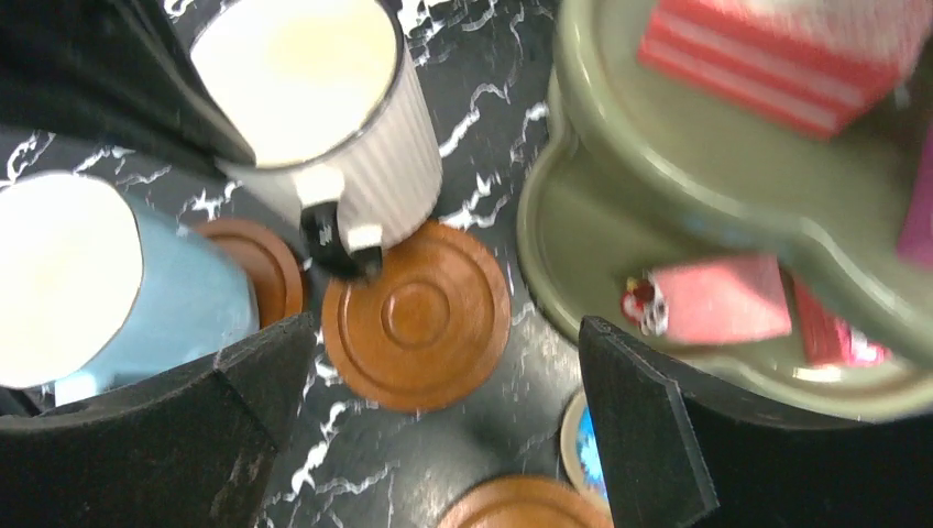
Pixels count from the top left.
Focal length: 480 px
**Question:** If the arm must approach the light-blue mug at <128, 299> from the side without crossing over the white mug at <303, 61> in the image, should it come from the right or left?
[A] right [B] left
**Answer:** [B]

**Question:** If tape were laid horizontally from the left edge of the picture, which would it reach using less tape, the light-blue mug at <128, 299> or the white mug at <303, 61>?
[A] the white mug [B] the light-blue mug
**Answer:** [B]

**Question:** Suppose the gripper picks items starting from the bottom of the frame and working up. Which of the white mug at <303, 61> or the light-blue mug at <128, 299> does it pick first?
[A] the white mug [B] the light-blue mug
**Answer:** [B]

